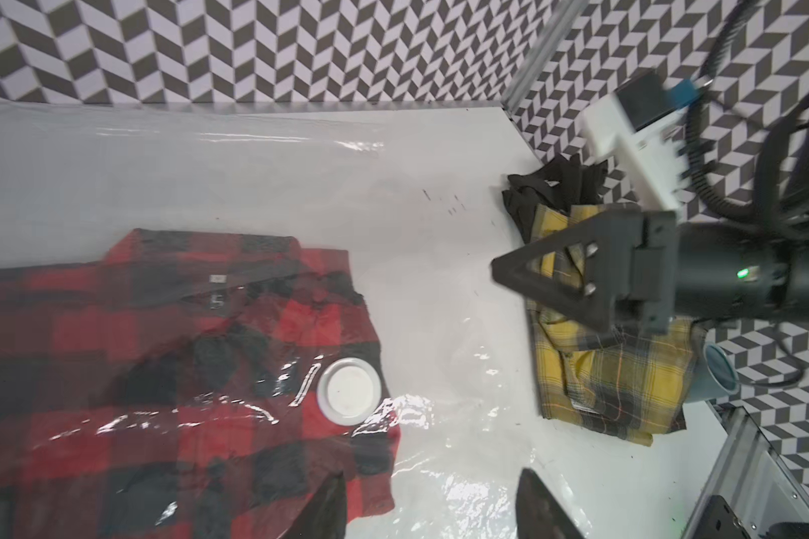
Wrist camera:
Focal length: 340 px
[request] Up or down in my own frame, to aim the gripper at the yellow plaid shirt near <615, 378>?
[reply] down
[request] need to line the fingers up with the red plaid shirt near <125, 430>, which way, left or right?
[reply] left
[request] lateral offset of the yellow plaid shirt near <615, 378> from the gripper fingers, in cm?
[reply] right: 27.5
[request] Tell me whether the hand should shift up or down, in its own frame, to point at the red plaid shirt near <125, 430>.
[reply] down
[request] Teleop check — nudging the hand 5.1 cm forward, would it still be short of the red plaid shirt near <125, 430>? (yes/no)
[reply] yes
